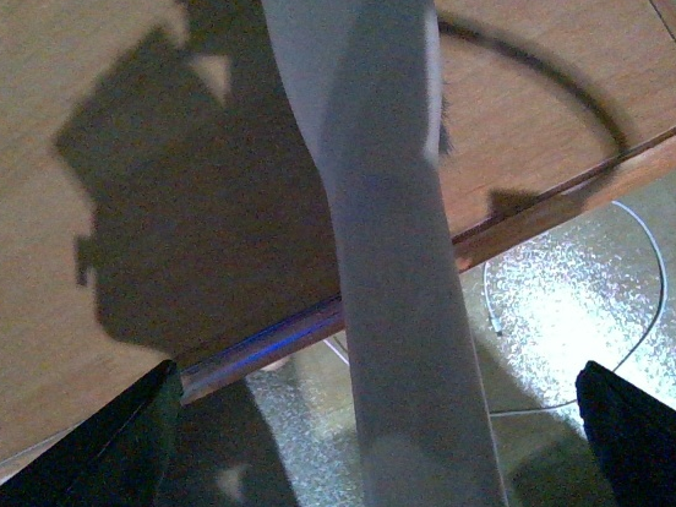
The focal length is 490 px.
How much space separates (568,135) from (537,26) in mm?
36

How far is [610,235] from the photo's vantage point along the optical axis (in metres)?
0.61

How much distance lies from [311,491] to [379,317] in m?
0.69

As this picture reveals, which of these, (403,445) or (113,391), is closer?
(403,445)

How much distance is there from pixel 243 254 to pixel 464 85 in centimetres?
9.4

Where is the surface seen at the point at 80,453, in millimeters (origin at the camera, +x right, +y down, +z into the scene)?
(-39, 30, 72)

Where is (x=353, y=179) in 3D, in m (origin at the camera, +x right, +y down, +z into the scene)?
(0.003, -0.016, 0.108)

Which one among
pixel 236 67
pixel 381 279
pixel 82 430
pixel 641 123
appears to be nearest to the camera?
pixel 82 430

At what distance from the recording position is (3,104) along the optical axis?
209 mm

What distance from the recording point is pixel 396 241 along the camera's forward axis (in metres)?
0.10

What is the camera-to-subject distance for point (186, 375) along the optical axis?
0.581 feet

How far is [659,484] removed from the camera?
7.7cm

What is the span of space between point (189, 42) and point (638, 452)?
0.19 meters

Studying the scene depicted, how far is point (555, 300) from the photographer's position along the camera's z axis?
625 mm

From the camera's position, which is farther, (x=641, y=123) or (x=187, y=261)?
(x=187, y=261)

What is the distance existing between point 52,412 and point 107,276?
0.07 m

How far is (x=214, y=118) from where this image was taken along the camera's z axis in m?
0.18

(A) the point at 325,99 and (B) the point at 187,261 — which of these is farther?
(B) the point at 187,261

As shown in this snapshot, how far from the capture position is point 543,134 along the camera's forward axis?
153mm

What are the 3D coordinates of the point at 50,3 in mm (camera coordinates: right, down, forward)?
(-118, -103, 202)

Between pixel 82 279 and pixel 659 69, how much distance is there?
215mm

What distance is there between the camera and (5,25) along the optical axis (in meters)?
0.21

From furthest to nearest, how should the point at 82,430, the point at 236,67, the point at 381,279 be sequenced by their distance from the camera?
the point at 236,67 > the point at 381,279 > the point at 82,430
